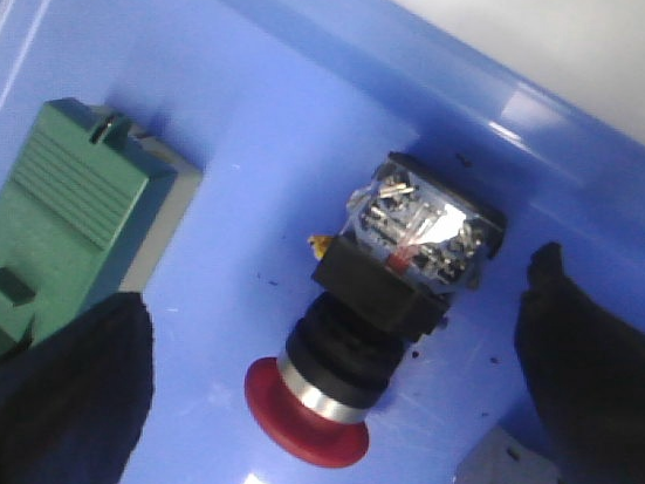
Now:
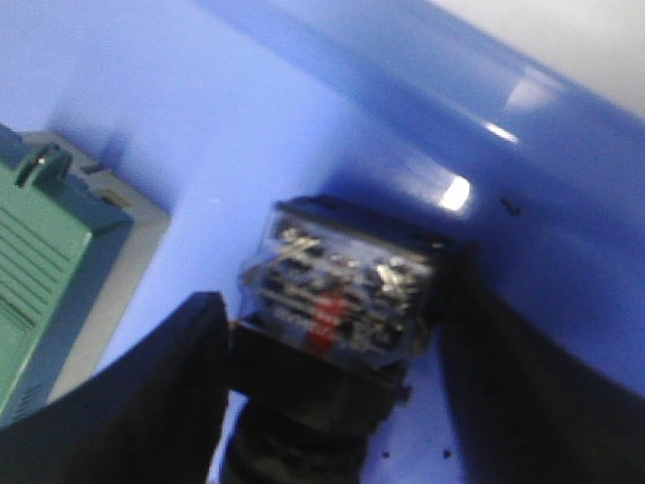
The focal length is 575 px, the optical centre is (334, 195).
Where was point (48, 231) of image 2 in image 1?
[114, 177]
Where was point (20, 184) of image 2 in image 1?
[93, 142]
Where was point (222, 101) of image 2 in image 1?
[245, 82]
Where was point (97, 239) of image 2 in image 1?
[152, 183]
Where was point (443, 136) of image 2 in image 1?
[417, 108]
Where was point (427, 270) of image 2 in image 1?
moved
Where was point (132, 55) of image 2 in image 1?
[174, 46]
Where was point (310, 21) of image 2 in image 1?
[315, 19]
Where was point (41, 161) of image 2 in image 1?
[109, 124]
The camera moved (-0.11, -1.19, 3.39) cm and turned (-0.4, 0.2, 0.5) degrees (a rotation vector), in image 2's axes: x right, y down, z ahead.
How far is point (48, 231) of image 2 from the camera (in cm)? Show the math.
In image 1: (114, 177)
Lens distortion: small
With the camera's turn undone = (114, 177) rotated by (0.4, -0.2, -0.5) degrees = (111, 175)
Shift in x = 111 - 48 = 63 px
Pixels from centre = 111 - 334 = -223 px
Depth = (focal length × move right - pixels from centre × move ahead) / shift = (575 × (-0.11) - (-223) × 3.39) / 63 = (-63.25 - (-755.97)) / 63 = 692.72 / 63 = 11.0 cm
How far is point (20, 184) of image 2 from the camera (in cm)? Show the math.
In image 1: (93, 142)
Lens distortion: small
With the camera's turn undone = (93, 142) rotated by (0.4, -0.2, -0.5) degrees = (90, 140)
Shift in x = 90 - 20 = 70 px
Pixels from centre = 90 - 334 = -244 px
Depth = (focal length × move right - pixels from centre × move ahead) / shift = (575 × (-0.11) - (-244) × 3.39) / 70 = (-63.25 - (-827.16)) / 70 = 763.91 / 70 = 10.9 cm
